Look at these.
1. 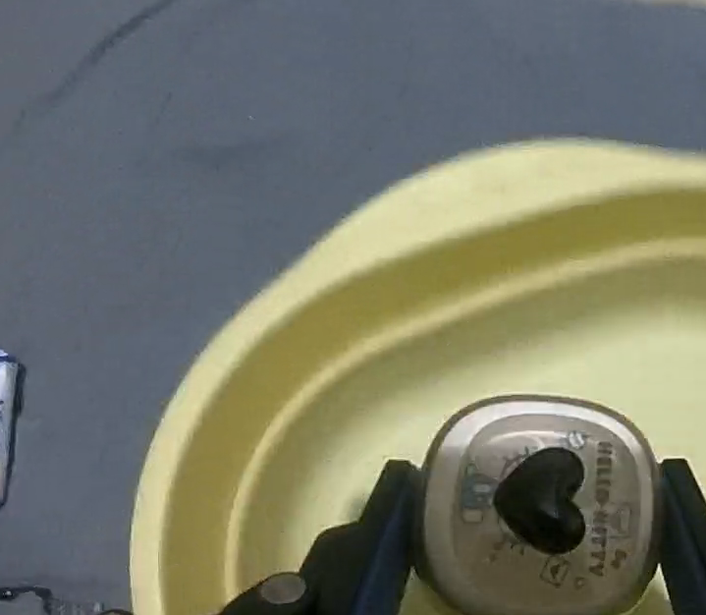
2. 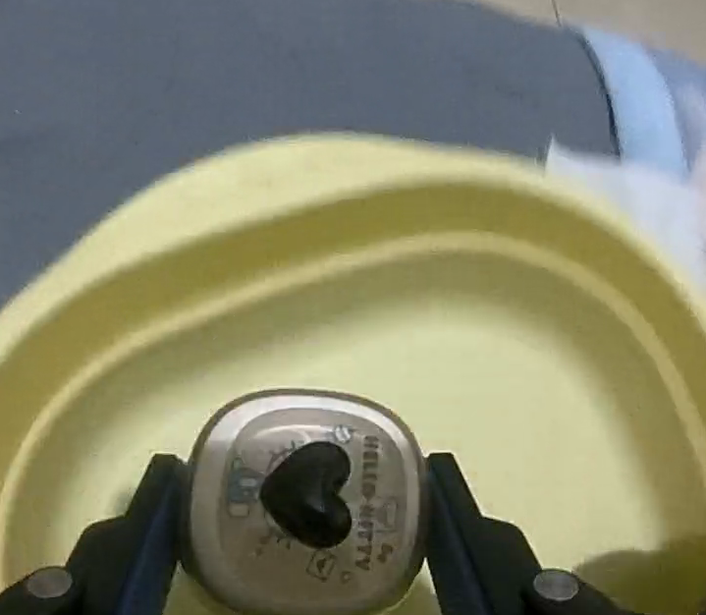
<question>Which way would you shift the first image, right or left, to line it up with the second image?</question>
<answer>left</answer>
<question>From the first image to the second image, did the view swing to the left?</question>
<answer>no</answer>
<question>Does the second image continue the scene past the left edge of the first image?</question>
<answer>no</answer>
